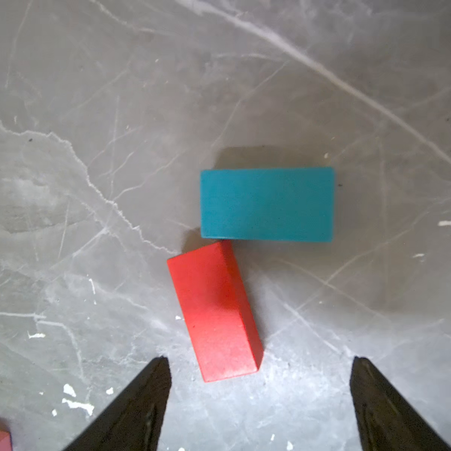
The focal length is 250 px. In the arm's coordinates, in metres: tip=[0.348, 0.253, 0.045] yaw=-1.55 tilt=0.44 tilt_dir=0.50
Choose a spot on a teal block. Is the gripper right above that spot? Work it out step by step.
Teal block: pixel (267, 202)
Spot straight below the gripper: (271, 325)
Error right in the picture ≈ 0.000 m
Error up in the picture ≈ 0.059 m
Picture right, in the arm's axes = (cos(yaw), sin(yaw)) = (cos(-1.55), sin(-1.55)) = (0.021, -1.000)
Picture up, in the arm's axes = (-sin(yaw), cos(yaw)) = (1.000, 0.021)
Move = error right × picture right + error up × picture up = 0.000 × (0.021, -1.000) + 0.059 × (1.000, 0.021) = (0.059, 0.001) m
Goal = tip + move = (0.348, 0.253) + (0.059, 0.001) = (0.407, 0.254) m
Distance to move = √(0.059² + 0.001²) = 0.059 m
Lined up (within 0.02 m)? 0.059 ≥ 0.02, so no
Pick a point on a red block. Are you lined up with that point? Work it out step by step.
Red block: pixel (217, 311)
Spot straight below the gripper: (271, 325)
Error right in the picture ≈ -0.024 m
Error up in the picture ≈ 0.011 m
Picture right, in the arm's axes = (cos(yaw), sin(yaw)) = (cos(-1.55), sin(-1.55)) = (0.021, -1.000)
Picture up, in the arm's axes = (-sin(yaw), cos(yaw)) = (1.000, 0.021)
Move = error right × picture right + error up × picture up = -0.024 × (0.021, -1.000) + 0.011 × (1.000, 0.021) = (0.010, 0.024) m
Goal = tip + move = (0.348, 0.253) + (0.010, 0.024) = (0.358, 0.277) m
Distance to move = √(0.010² + 0.024²) = 0.026 m
Lined up (within 0.02 m)? 0.026 ≥ 0.02, so no
